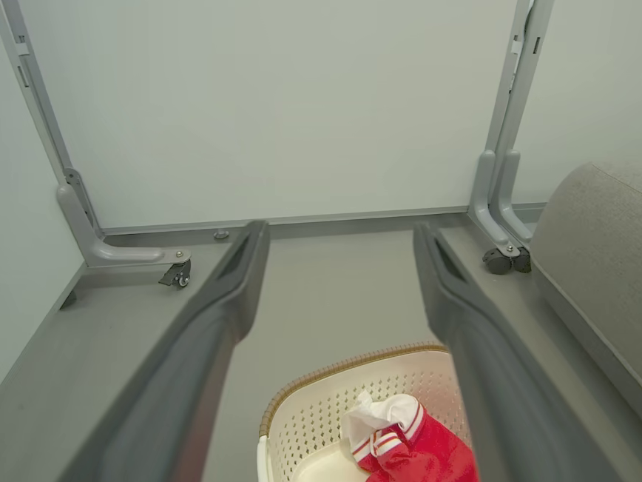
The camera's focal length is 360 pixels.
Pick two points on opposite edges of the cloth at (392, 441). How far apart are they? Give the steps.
True span ≈ 14.7 cm
Edge pixels: (350, 441), (461, 441)
Apparent span = 461 - 350 = 111 px
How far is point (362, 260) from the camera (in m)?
0.890
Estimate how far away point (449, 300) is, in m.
0.082
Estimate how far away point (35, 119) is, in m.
0.610
